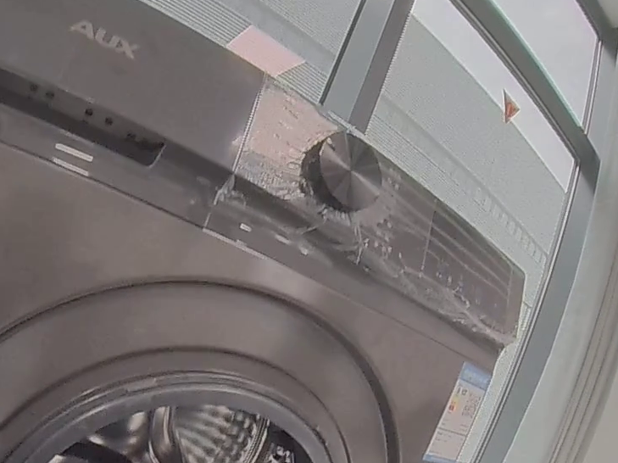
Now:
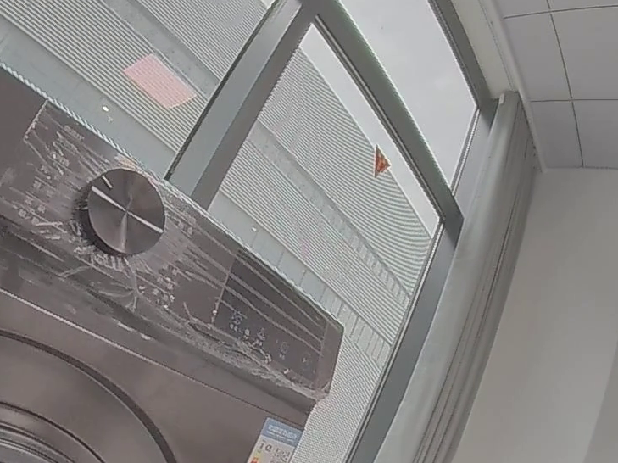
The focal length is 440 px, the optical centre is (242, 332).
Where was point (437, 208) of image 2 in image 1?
[571, 150]
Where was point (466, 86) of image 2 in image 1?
[584, 17]
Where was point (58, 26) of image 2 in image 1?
[177, 11]
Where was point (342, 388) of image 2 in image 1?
hidden
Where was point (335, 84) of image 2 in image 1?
[445, 35]
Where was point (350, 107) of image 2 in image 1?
[472, 52]
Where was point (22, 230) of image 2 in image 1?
[264, 192]
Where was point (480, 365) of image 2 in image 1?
out of view
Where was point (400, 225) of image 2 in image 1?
[530, 177]
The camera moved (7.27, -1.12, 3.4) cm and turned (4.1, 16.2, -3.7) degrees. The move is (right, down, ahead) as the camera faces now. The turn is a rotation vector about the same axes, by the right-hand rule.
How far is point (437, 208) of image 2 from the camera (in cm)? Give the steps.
Match in image 1: (571, 150)
Lens distortion: too large to triangulate
Estimated depth ≈ 209.5 cm
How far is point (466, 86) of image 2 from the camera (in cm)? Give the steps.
Match in image 1: (584, 17)
Lens distortion: too large to triangulate
Estimated depth ≈ 214.3 cm
